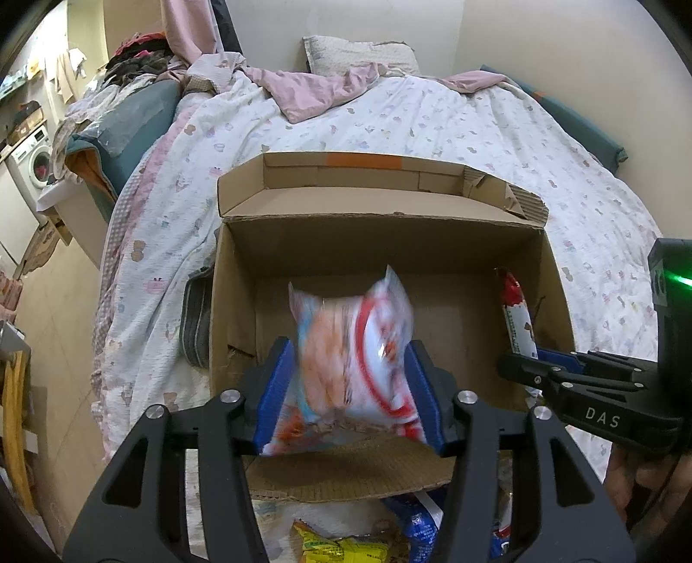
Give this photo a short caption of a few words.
Gripper holding a plastic packet over a box

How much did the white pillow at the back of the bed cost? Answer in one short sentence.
The photo doesn't show what the pillow cost.

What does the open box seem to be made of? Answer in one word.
Cardboard

In this image, which is closer: the point at (208,331) or the open cardboard box at pixel (381,224)? Answer in a sentence.
The open cardboard box at pixel (381,224) is closer.

